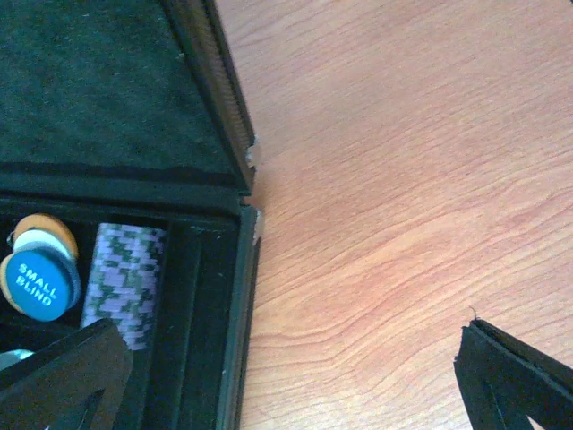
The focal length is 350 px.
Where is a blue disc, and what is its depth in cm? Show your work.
Pixel: (38, 282)
Opposite edges: (12, 256), (64, 311)
Size in pixels = √((64 − 12)² + (311 − 256)²) = 76 px
True size ≈ 4.9 cm
Distance = focal length × true size / size in pixels = 350 × 4.9 / 76 = 22.6 cm
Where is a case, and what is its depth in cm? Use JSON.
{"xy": [126, 129], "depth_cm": 18.3}
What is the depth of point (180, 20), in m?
0.110
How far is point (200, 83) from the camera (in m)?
0.130
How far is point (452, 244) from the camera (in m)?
0.205
